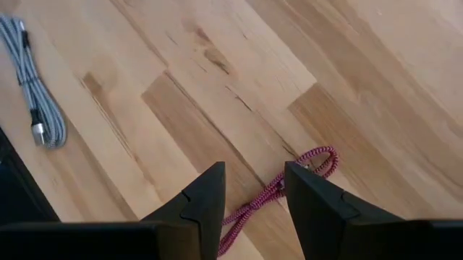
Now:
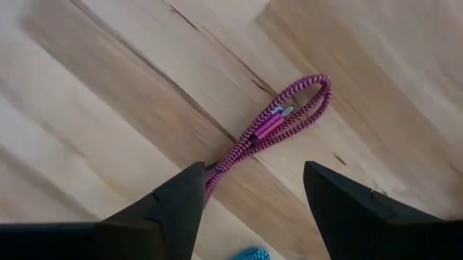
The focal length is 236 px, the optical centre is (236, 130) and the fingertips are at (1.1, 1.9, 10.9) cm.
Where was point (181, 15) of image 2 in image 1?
[241, 101]
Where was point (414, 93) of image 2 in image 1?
[401, 167]
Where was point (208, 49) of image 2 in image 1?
[256, 124]
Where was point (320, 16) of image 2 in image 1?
[331, 110]
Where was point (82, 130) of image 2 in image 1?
[160, 165]
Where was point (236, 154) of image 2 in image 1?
[265, 195]
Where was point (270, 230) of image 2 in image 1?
out of view
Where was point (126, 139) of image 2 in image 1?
[188, 175]
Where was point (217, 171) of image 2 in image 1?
[250, 207]
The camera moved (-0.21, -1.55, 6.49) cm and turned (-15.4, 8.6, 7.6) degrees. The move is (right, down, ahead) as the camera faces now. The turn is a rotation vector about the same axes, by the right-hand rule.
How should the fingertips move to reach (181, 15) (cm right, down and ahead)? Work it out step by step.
In image 1: (241, 101)
Lens distortion: small, but the shift is too small to rely on once the turn is undone
Estimated depth ≈ 13.5 cm
Right of the camera = (x - centre x) * depth / focal length = (181 - 236) * 13.5 / 236 = -3.1 cm
Down from the camera = (y - centre y) * depth / focal length = (15 - 130) * 13.5 / 236 = -6.6 cm
Offset = (right, down, depth) - fingertips = (-3.1, -6.6, 13.5) - (1.1, 1.9, 10.9) = (-4.2, -8.5, 2.6) cm
Between the fingers? no
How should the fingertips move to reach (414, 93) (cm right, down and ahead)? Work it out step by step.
In image 1: (401, 167)
Lens distortion: small
With the camera's turn undone = (401, 167) rotated by (15.4, -8.6, -7.6) degrees = (353, 85)
Parallax in x = 353 - 414 = -61 px
Pixels from centre = 353 - 236 = 117 px
Depth = (focal length * move right - pixels from centre * move ahead) / parallax = (236 * (-0.21) - 117 * 6.49) / (-61) = (-49.56 - 759.33) / (-61) = -808.89 / (-61) = 13.3 cm
Right of the camera ≈ 10.2 cm
Down from the camera ≈ -2.1 cm
Offset = (right, down, depth) - fingertips = (10.2, -2.1, 13.3) - (1.1, 1.9, 10.9) = (9.1, -4.0, 2.4) cm
Between the fingers? no
